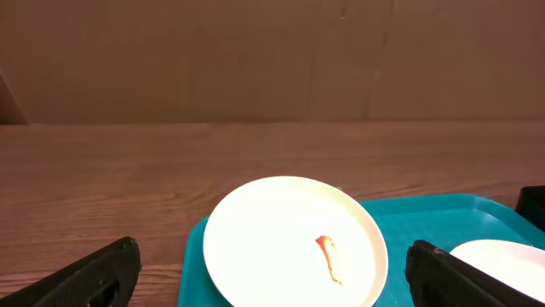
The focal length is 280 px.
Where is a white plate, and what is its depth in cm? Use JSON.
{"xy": [269, 218], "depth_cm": 32.7}
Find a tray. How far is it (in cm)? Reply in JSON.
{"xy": [455, 218], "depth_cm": 36.2}
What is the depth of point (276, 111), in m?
0.605
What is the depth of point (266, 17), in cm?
50.2
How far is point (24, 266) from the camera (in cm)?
28.4
